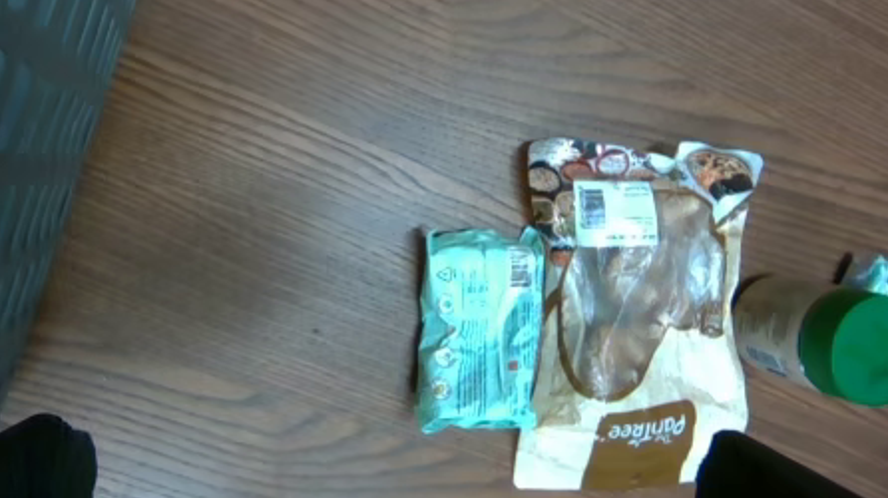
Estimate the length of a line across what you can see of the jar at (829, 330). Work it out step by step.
Real size ≈ 6.1 cm
Opposite edges: (817, 389), (838, 287)
Size in the image = sqrt((838 - 817)^2 + (389 - 287)^2) = 104 px
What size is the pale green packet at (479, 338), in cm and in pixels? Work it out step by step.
Real size ≈ 11.4 cm
Opposite edges: (474, 427), (485, 233)
Size in the image = sqrt((485 - 474)^2 + (427 - 233)^2) = 194 px
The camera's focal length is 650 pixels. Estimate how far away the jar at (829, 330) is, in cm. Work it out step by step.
Depth = focal length * real size / size in the image = 650 * 6.1 / 104 = 38.1 cm
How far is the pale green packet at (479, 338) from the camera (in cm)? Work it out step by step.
Depth = focal length * real size / size in the image = 650 * 11.4 / 194 = 38.2 cm
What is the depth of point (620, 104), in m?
0.419
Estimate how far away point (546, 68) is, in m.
0.407
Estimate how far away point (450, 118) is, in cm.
39.7
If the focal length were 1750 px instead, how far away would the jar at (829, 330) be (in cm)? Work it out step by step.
Depth = focal length * real size / size in the image = 1750 * 6.1 / 104 = 102.6 cm
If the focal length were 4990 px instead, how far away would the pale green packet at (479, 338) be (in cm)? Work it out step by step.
Depth = focal length * real size / size in the image = 4990 * 11.4 / 194 = 293.2 cm
